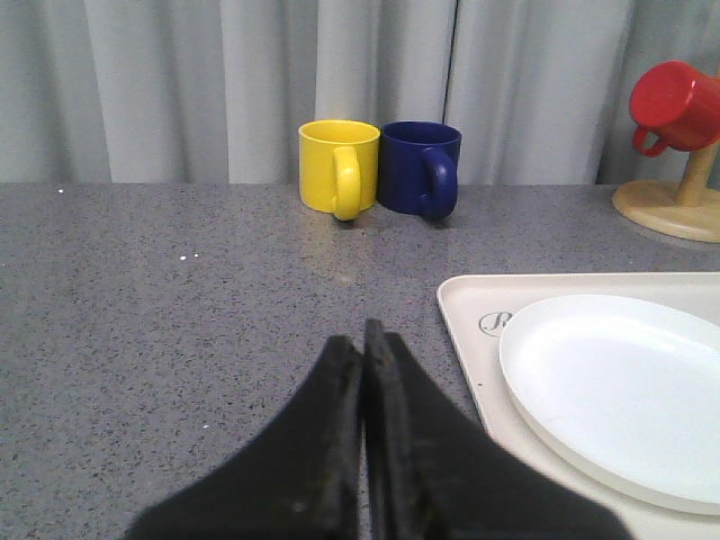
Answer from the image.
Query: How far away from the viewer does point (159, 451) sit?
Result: 31.0 centimeters
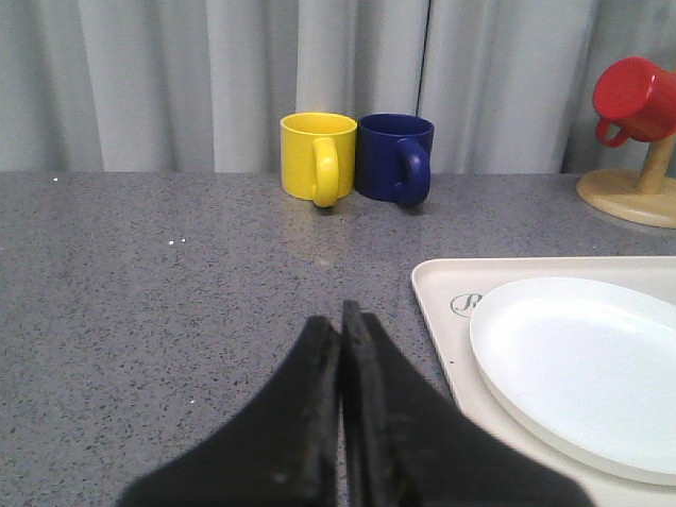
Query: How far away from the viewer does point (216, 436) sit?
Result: 7.1 centimeters
